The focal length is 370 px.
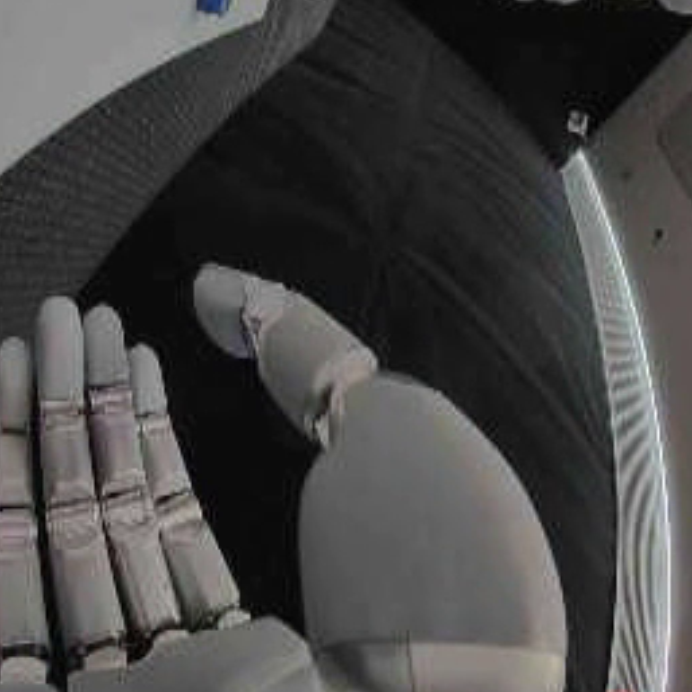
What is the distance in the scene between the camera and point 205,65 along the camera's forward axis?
0.301m

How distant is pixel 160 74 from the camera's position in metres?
0.230

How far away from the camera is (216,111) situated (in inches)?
15.32

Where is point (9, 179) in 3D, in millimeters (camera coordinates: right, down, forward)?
(-163, -78, 127)

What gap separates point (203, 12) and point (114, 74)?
0.282ft

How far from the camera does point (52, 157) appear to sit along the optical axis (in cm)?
15.6

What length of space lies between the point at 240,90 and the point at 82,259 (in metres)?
0.295

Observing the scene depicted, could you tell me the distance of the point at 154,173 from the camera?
0.309 m

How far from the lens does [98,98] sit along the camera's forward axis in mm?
168

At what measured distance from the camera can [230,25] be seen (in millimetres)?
291

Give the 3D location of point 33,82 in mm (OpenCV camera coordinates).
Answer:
(-132, -106, 111)

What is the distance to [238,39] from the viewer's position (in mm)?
336

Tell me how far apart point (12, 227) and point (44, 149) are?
0.040 m

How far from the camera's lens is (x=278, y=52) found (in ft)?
1.636

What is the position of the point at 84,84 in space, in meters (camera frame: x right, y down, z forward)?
(-0.132, -0.123, 0.150)
